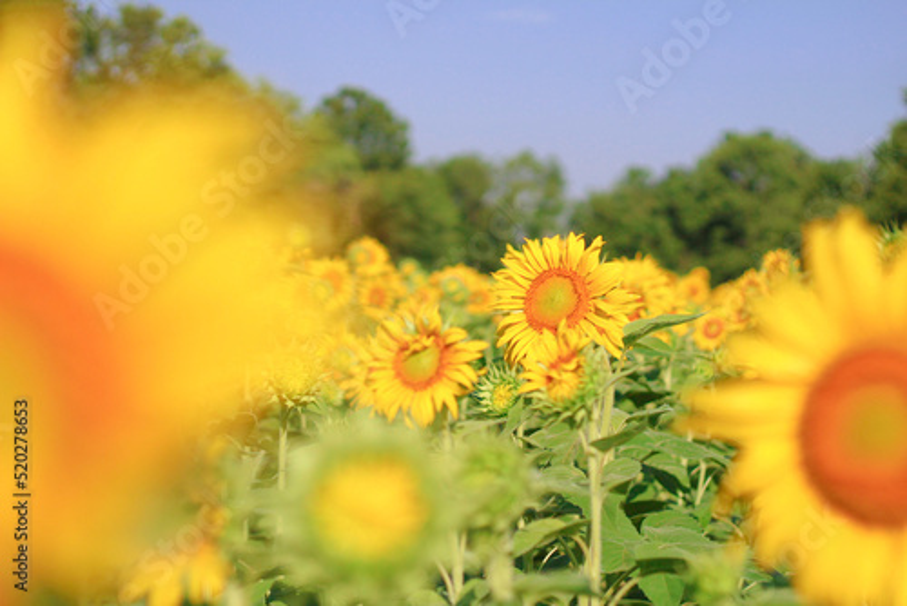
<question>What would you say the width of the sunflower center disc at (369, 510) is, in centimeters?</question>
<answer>Approx. 5.8 cm</answer>
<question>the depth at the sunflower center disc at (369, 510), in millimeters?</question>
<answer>Approx. 751 mm</answer>
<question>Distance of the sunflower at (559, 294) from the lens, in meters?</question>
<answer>Approx. 1.383 m</answer>
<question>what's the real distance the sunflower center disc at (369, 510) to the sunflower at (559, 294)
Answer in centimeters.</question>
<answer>Approx. 66.4 cm</answer>
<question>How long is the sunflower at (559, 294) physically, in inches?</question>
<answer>Approx. 5.7 in</answer>
